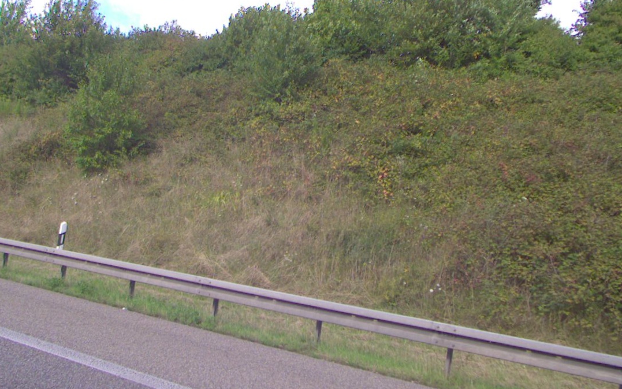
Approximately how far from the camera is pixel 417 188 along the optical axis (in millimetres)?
16137

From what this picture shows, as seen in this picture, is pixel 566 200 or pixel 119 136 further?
pixel 119 136

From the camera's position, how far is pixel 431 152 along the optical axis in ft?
58.1

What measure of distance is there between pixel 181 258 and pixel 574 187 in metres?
9.35

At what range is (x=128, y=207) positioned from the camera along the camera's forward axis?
59.7 ft

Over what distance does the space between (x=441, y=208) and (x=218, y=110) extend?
13055 millimetres

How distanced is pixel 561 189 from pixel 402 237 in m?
3.58

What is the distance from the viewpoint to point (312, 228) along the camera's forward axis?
597 inches

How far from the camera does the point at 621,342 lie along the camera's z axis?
1032 cm

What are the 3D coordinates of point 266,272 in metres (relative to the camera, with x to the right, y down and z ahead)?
(-1.08, 1.78, 13.48)

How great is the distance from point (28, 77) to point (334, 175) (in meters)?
24.5

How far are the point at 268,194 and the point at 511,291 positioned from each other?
7.98m

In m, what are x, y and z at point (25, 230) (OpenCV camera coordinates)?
(-8.98, 1.05, 17.06)

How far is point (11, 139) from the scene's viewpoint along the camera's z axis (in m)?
27.6

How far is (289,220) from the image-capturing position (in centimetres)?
1598

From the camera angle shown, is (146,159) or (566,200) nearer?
(566,200)

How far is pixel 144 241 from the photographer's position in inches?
604

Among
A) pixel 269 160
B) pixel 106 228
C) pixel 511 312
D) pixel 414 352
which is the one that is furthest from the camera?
pixel 269 160

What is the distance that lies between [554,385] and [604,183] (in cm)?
555

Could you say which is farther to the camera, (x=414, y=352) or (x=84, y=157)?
(x=84, y=157)

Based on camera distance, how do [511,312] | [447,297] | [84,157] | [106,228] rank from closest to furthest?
[511,312] → [447,297] → [106,228] → [84,157]

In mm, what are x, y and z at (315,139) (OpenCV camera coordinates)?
(87, -1751, 19266)

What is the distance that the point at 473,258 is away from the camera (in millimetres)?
12592
